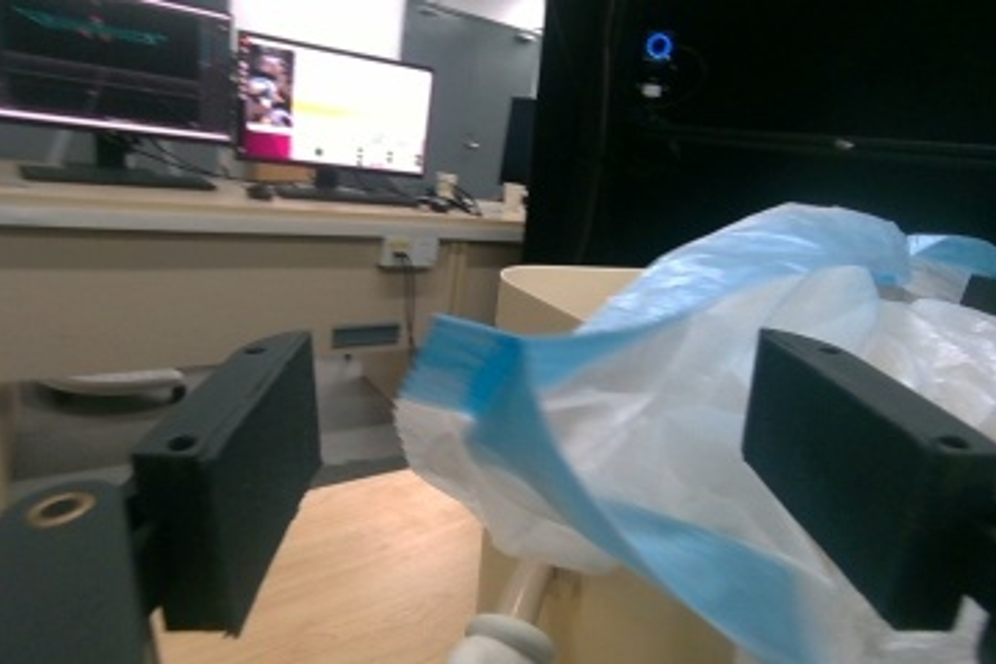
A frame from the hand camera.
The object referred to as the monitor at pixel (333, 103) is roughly 0.57 metres long.
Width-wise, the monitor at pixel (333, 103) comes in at 0.38 metres.
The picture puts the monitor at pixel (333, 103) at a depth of 1.79 metres.
